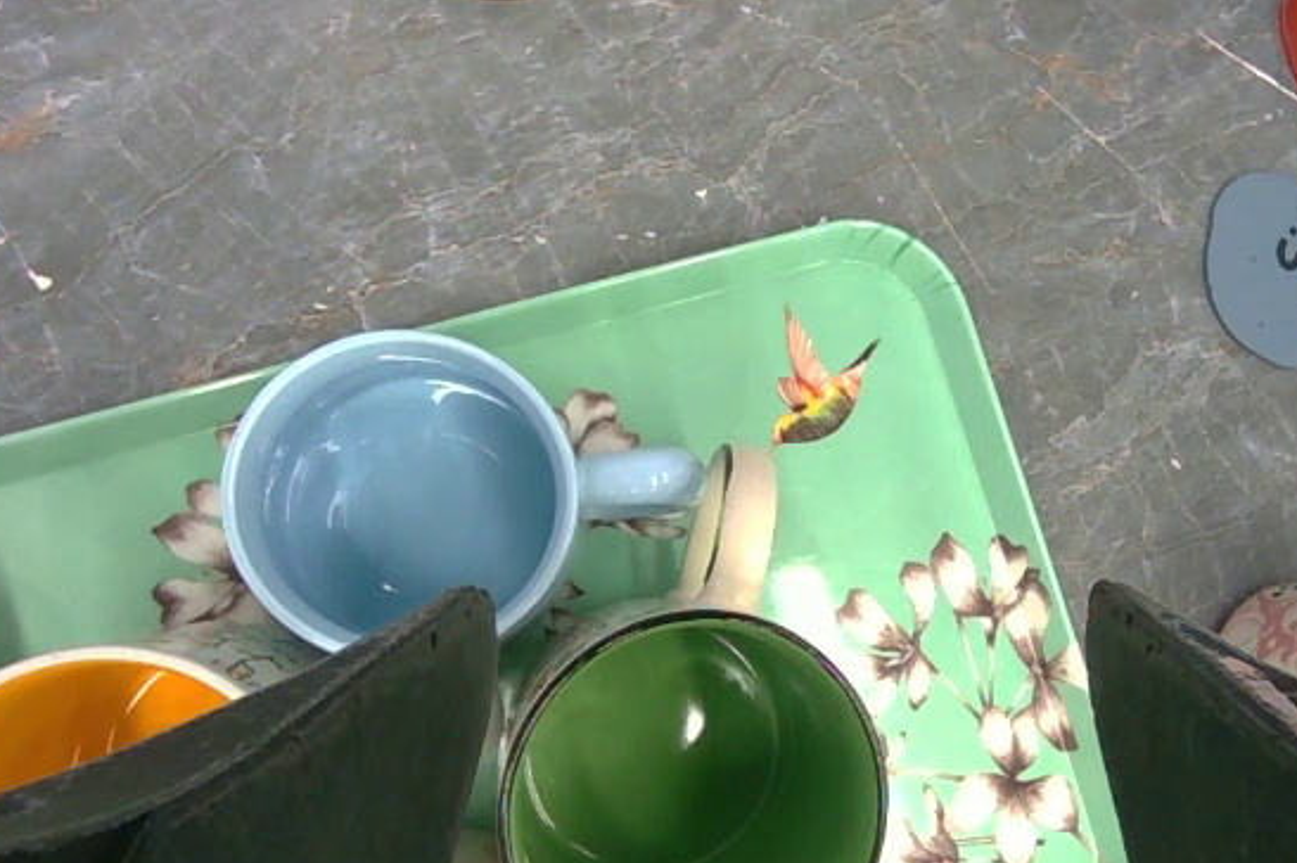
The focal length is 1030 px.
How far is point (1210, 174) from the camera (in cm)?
45.6
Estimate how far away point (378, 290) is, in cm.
36.1
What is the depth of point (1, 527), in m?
0.32
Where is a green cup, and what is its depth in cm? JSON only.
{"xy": [695, 769], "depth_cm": 36.2}
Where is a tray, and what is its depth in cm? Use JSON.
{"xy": [39, 541], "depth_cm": 32.5}
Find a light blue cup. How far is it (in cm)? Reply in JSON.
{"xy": [409, 482], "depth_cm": 35.1}
